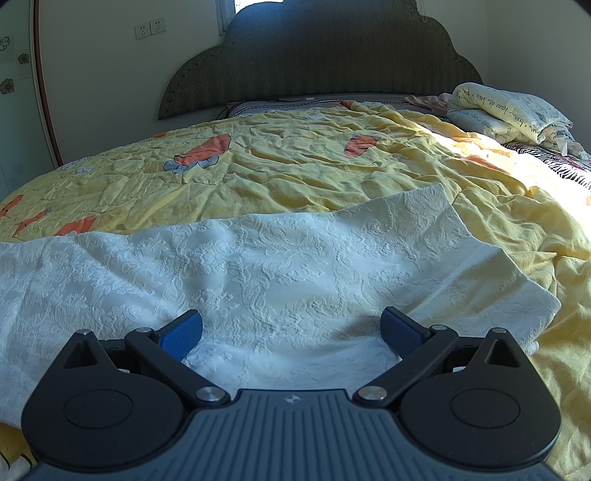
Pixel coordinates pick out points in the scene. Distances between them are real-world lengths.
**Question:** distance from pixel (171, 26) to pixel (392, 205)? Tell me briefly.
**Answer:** distance from pixel (171, 26) to pixel (392, 205) is roughly 1.523 m

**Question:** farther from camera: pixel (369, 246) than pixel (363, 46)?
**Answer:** no

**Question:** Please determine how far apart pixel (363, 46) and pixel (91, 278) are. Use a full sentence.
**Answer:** Measured in 3D, the distance from pixel (363, 46) to pixel (91, 278) is 1.612 m.

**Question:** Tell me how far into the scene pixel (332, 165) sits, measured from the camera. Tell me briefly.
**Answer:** Pixel (332, 165) sits 0.331 m from the camera.

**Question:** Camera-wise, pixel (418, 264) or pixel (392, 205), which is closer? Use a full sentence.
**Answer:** Of pixel (418, 264) and pixel (392, 205), the one in front from the camera's view is pixel (418, 264).

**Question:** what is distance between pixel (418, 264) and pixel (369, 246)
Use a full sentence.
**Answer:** A string stretched from pixel (418, 264) to pixel (369, 246) would measure 0.037 m.

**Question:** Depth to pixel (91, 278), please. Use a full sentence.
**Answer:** From the viewpoint of this photo, pixel (91, 278) is 0.173 m away.

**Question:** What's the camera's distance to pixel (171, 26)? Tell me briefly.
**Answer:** The range from the camera to pixel (171, 26) is 0.979 m.

